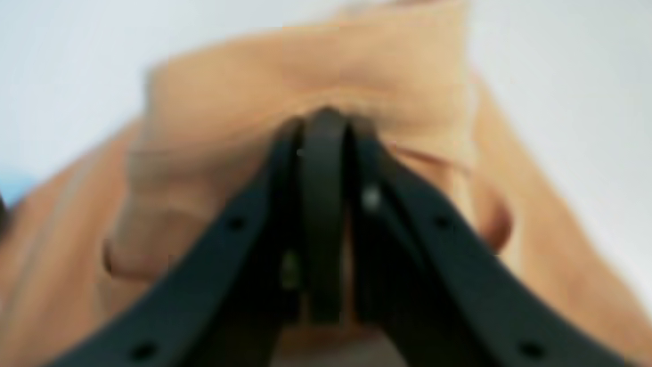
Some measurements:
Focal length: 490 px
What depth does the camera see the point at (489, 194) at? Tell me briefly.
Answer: 0.128 metres, roughly.
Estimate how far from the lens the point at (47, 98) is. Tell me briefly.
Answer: 0.199 metres, roughly.
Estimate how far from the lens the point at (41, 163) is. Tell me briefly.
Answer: 0.195 metres from the camera.
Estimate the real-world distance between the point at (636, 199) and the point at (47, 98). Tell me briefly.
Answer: Roughly 0.212 metres in a straight line.
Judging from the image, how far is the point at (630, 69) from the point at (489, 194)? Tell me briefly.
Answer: 0.058 metres or so.
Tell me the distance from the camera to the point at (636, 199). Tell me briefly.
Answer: Depth: 0.133 metres.
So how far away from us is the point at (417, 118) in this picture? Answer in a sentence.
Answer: It's about 0.130 metres away.
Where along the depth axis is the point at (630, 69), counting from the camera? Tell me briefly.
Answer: Around 0.138 metres.
